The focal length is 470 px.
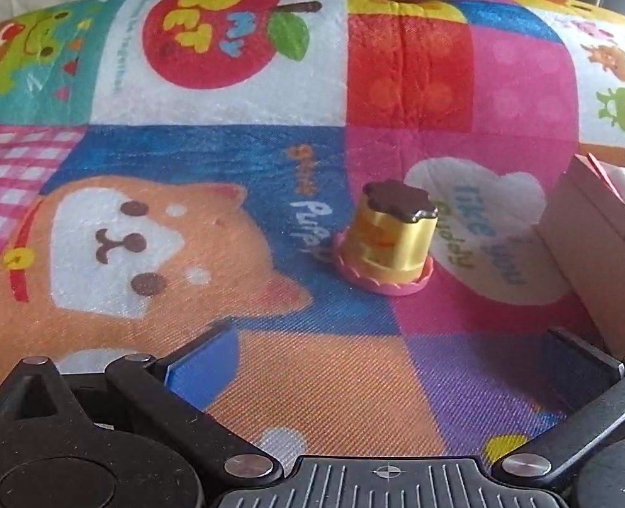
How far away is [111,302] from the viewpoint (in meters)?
0.194

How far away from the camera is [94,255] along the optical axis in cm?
21.6

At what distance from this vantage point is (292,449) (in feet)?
0.508

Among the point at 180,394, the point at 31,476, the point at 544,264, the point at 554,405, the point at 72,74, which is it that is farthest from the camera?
the point at 72,74

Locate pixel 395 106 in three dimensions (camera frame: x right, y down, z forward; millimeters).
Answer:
(62, -112, 341)

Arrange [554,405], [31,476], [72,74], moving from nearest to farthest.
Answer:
[31,476]
[554,405]
[72,74]

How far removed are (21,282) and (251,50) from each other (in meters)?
0.239

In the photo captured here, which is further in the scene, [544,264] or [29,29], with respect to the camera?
[29,29]

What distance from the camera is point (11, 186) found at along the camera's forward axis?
246 mm

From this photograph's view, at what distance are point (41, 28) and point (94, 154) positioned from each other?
0.172m

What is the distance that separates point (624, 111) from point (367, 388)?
36.0 centimetres

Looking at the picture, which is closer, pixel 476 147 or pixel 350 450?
pixel 350 450

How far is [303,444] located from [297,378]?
0.101ft

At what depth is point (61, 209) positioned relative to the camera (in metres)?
0.239

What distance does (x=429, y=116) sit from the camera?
34.3 centimetres

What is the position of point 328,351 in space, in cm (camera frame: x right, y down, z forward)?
(0.6, 4.2, 19.8)

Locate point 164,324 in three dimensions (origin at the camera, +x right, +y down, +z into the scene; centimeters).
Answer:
(-6.3, 3.0, 19.2)

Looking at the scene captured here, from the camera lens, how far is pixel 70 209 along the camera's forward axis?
0.242 metres

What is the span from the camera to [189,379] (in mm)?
112

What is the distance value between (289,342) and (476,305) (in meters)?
0.108

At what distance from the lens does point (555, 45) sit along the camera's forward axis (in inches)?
13.73

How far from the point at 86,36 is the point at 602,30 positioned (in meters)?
0.516

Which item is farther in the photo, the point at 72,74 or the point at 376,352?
the point at 72,74
